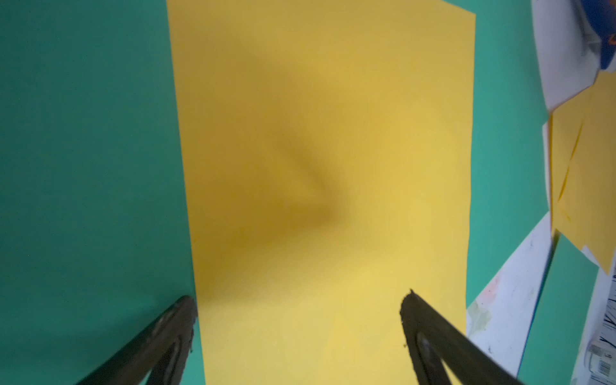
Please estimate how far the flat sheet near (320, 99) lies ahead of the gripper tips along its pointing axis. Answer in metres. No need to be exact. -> The flat sheet near (320, 99): 0.06 m.
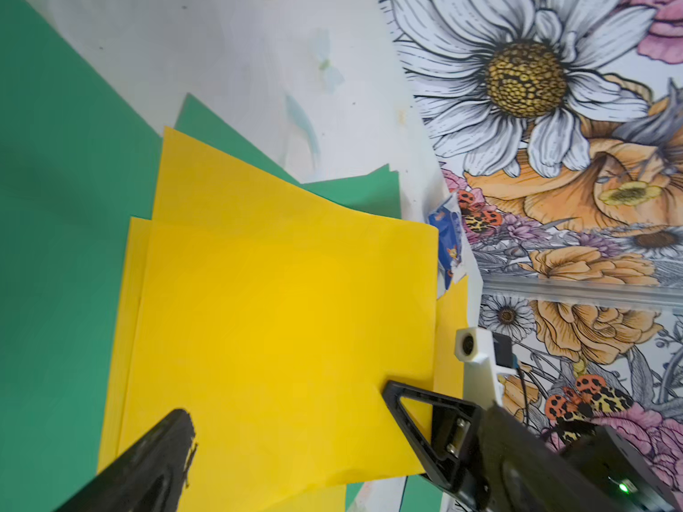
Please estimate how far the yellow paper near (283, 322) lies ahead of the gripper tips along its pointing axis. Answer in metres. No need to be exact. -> The yellow paper near (283, 322): 0.11 m.
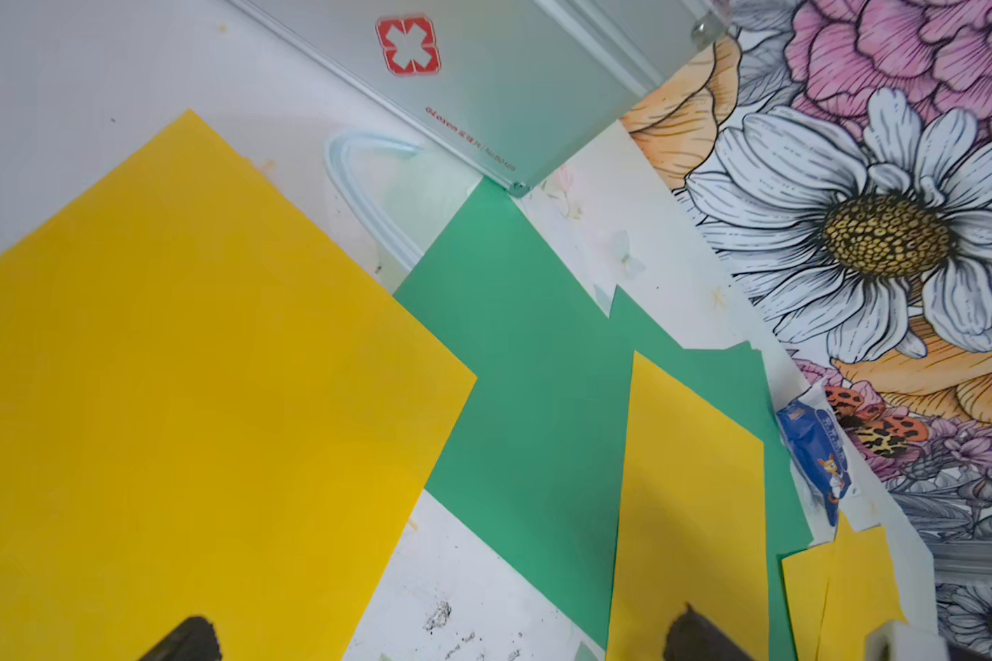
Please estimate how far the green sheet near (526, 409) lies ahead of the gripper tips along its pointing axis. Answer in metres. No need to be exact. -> The green sheet near (526, 409): 0.21 m.
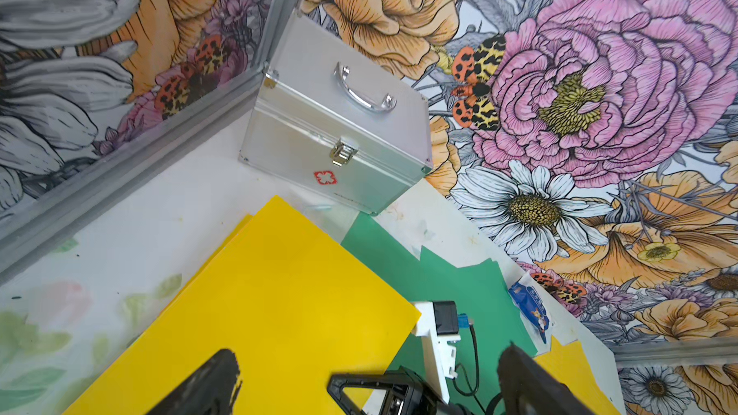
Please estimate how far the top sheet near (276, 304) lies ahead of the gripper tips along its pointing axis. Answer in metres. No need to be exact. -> The top sheet near (276, 304): 0.14 m.
